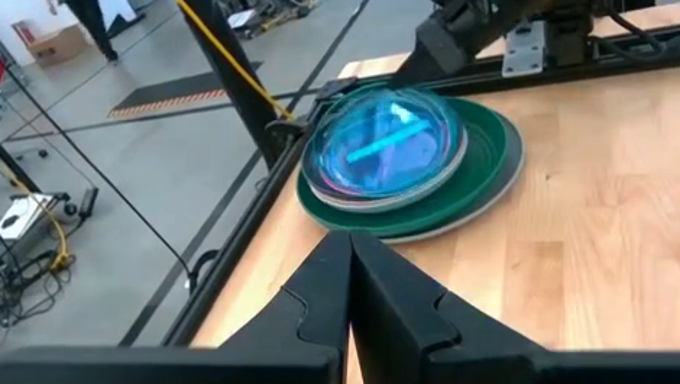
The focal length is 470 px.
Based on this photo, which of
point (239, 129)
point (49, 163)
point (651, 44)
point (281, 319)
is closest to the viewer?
point (281, 319)

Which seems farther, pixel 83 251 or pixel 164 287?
pixel 83 251

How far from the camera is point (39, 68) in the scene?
20.623 ft

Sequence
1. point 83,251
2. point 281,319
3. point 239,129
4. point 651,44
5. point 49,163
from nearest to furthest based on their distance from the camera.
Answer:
1. point 281,319
2. point 651,44
3. point 83,251
4. point 239,129
5. point 49,163

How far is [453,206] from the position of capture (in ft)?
1.604

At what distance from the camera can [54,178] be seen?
11.404 ft

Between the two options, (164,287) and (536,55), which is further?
(164,287)

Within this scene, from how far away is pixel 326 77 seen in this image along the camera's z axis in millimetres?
3341

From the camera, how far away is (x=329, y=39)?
12.864 feet

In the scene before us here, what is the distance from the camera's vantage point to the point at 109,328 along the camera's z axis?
6.500 feet

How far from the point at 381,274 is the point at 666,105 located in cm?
60.6

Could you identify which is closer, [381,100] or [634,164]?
[634,164]

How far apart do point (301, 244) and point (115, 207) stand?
265.0 cm

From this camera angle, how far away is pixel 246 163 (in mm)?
2736

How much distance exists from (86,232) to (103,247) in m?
0.296

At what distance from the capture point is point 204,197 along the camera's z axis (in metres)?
2.579

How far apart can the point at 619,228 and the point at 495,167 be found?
0.128 meters

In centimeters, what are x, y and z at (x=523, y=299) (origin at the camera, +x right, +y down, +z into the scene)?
(15.8, 9.3, 42.2)

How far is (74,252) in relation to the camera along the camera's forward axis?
2572 millimetres

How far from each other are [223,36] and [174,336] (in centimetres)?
120.6

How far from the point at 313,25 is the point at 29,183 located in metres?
2.772

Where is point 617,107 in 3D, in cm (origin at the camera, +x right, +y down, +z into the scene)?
(32.9, -10.1, 57.7)

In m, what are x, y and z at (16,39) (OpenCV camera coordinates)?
(-4.392, -2.060, 5.946)
